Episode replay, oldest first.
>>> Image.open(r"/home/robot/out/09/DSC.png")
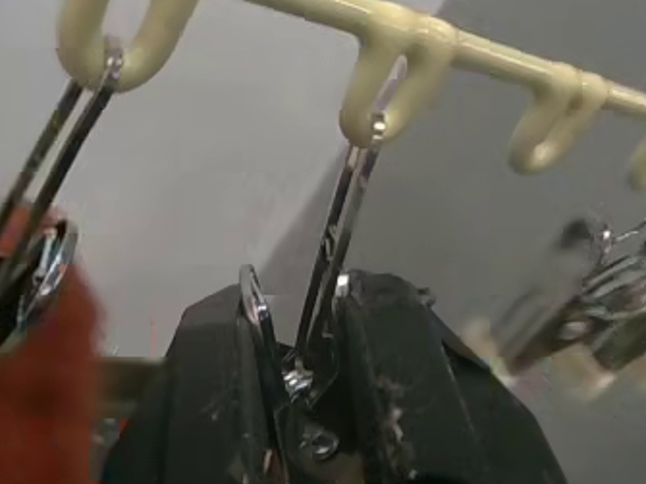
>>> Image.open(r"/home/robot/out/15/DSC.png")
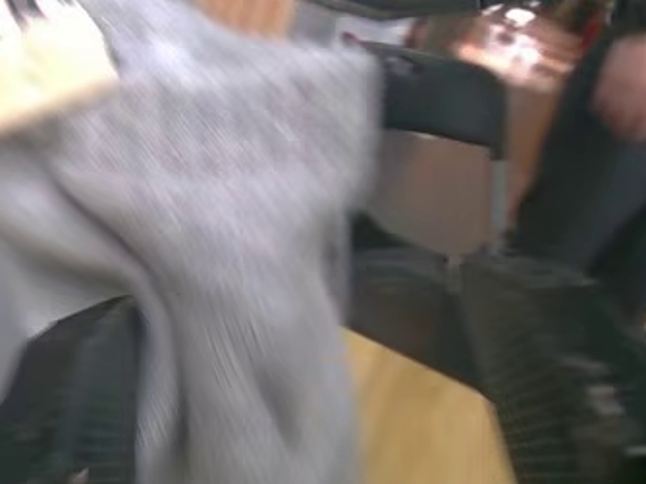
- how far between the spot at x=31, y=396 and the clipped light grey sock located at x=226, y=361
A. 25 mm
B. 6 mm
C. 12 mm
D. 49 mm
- A. 25 mm
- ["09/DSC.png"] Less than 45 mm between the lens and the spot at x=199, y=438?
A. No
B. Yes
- A. No
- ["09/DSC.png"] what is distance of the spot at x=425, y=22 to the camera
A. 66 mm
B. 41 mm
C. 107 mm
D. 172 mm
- C. 107 mm
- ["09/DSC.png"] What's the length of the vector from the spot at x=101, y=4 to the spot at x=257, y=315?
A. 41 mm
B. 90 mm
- A. 41 mm
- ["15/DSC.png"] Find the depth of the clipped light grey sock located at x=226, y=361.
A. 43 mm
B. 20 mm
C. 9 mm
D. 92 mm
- D. 92 mm
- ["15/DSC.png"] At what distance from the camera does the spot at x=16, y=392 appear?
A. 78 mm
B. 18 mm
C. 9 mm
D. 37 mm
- A. 78 mm
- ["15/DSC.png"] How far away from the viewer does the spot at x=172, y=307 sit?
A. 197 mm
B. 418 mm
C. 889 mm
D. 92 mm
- D. 92 mm
